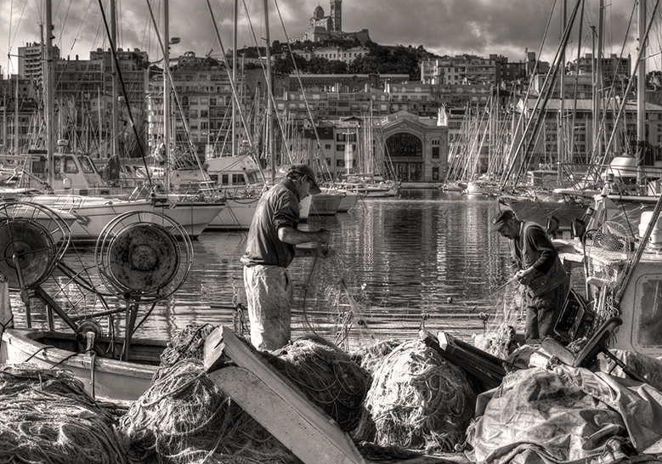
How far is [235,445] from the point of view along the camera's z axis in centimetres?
551

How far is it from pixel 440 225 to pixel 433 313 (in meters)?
29.6

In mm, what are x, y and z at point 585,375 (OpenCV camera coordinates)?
(1714, 966, 6075)

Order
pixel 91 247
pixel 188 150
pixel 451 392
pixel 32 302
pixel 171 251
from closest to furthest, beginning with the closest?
1. pixel 451 392
2. pixel 171 251
3. pixel 32 302
4. pixel 91 247
5. pixel 188 150

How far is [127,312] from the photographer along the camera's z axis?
8.27 metres

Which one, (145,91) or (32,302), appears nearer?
(32,302)

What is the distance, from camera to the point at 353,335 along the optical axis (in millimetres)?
11888

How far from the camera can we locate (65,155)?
102 feet

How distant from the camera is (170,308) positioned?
1668cm

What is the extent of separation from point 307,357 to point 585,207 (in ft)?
80.5

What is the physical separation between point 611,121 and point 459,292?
43957 mm

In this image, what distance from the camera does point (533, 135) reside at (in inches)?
760

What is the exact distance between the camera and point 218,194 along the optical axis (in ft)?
118

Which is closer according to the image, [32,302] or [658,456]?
[658,456]

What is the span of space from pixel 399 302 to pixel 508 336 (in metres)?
9.97

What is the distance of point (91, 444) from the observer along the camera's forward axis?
520 cm

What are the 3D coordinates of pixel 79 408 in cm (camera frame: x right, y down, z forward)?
(-155, 109, 553)

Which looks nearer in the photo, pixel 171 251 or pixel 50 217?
pixel 171 251

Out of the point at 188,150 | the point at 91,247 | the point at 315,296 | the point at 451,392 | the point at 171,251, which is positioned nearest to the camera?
the point at 451,392

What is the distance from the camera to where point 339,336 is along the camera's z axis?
8897 mm

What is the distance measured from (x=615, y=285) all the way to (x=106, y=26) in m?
7.75

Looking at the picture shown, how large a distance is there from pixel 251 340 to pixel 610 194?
20626mm

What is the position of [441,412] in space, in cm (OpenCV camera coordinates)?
(77, 126, 628)
